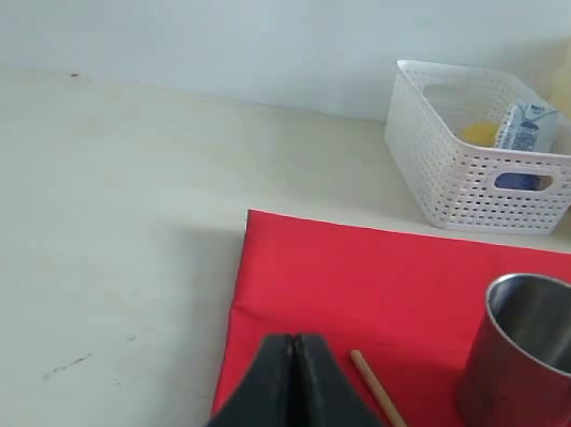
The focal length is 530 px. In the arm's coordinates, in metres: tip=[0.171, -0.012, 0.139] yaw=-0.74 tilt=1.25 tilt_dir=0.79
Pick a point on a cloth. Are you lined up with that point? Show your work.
Cloth: at (392, 295)
Spot straight below the gripper: below the image
Gap right in the image ≈ 0.097 m
Gap up in the image ≈ 0.199 m
Image right, in the arm's axes = (cos(yaw), sin(yaw)) = (cos(-0.74), sin(-0.74)) = (0.738, -0.674)
Image up, in the arm's axes = (-sin(yaw), cos(yaw)) = (0.674, 0.738)
Move = gap right × image right + gap up × image up = 0.097 × (0.738, -0.674) + 0.199 × (0.674, 0.738) = (0.206, 0.081) m
New position = tip + move = (0.171, -0.012) + (0.206, 0.081) = (0.377, 0.069) m
Distance to move = √(0.206² + 0.081²) = 0.221 m
Lined up (within 0.02 m)? 0.221 ≥ 0.02, so no
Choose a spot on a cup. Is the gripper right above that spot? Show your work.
Cup: at (549, 346)
Spot straight below the gripper: below the image
Gap right in the image ≈ 0.174 m
Gap up in the image ≈ 0.133 m
Image right, in the arm's axes = (cos(yaw), sin(yaw)) = (cos(-0.74), sin(-0.74)) = (0.738, -0.674)
Image up, in the arm's axes = (-sin(yaw), cos(yaw)) = (0.674, 0.738)
Move = gap right × image right + gap up × image up = 0.174 × (0.738, -0.674) + 0.133 × (0.674, 0.738) = (0.218, -0.019) m
New position = tip + move = (0.171, -0.012) + (0.218, -0.019) = (0.389, -0.031) m
Distance to move = √(0.218² + (-0.019)²) = 0.219 m
Lined up (within 0.02 m)? 0.219 ≥ 0.02, so no
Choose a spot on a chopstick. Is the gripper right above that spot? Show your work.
Chopstick: at (369, 376)
Spot straight below the gripper: below the image
Gap right in the image ≈ 0.071 m
Gap up in the image ≈ 0.124 m
Image right, in the arm's axes = (cos(yaw), sin(yaw)) = (cos(-0.74), sin(-0.74)) = (0.738, -0.674)
Image up, in the arm's axes = (-sin(yaw), cos(yaw)) = (0.674, 0.738)
Move = gap right × image right + gap up × image up = 0.071 × (0.738, -0.674) + 0.124 × (0.674, 0.738) = (0.136, 0.044) m
New position = tip + move = (0.171, -0.012) + (0.136, 0.044) = (0.307, 0.032) m
Distance to move = √(0.136² + 0.044²) = 0.143 m
Lined up (within 0.02 m)? 0.143 ≥ 0.02, so no
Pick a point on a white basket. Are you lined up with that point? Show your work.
White basket: at (449, 172)
Spot straight below the gripper: below the image
Gap right in the image ≈ 0.154 m
Gap up in the image ≈ 0.316 m
Image right, in the arm's axes = (cos(yaw), sin(yaw)) = (cos(-0.74), sin(-0.74)) = (0.738, -0.674)
Image up, in the arm's axes = (-sin(yaw), cos(yaw)) = (0.674, 0.738)
Move = gap right × image right + gap up × image up = 0.154 × (0.738, -0.674) + 0.316 × (0.674, 0.738) = (0.327, 0.129) m
New position = tip + move = (0.171, -0.012) + (0.327, 0.129) = (0.498, 0.117) m
Distance to move = √(0.327² + 0.129²) = 0.352 m
Lined up (within 0.02 m)? 0.352 ≥ 0.02, so no
